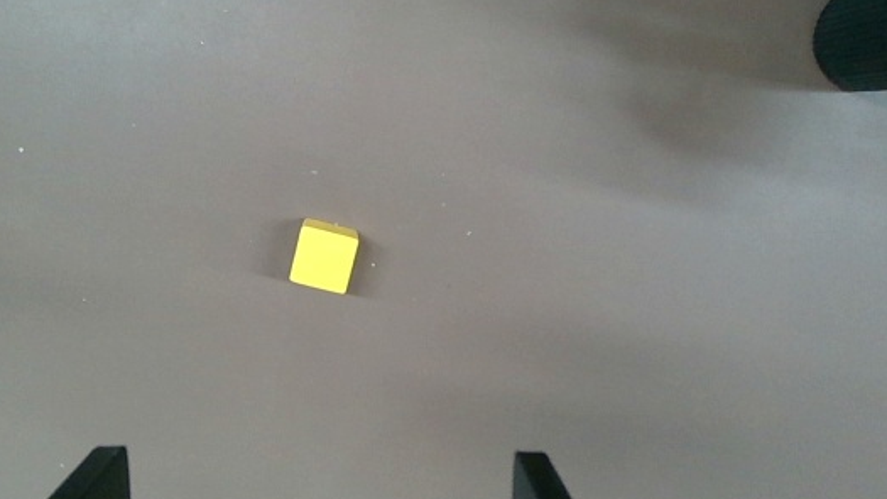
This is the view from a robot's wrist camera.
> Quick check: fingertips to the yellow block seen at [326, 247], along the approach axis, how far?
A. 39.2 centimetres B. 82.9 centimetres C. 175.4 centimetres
A
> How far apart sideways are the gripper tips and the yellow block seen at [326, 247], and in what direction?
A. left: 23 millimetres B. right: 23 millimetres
A
